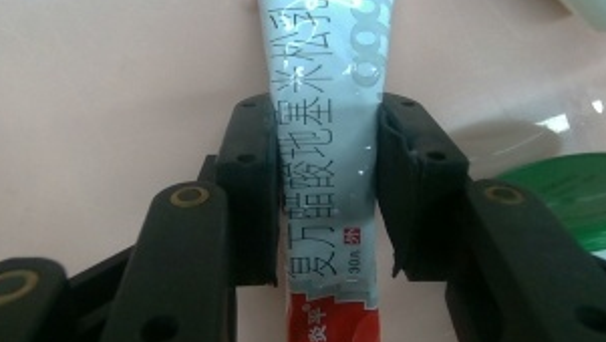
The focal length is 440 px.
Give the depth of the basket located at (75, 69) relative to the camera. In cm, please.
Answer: 10.1 centimetres.
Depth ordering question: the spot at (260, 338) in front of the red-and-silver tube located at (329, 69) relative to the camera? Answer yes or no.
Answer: No
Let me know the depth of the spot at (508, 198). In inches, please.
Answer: Depth: 2.9 inches.
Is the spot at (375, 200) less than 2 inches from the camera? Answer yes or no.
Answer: No
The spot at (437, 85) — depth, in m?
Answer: Close to 0.105 metres.
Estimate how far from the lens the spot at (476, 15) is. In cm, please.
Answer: Roughly 10.1 centimetres.
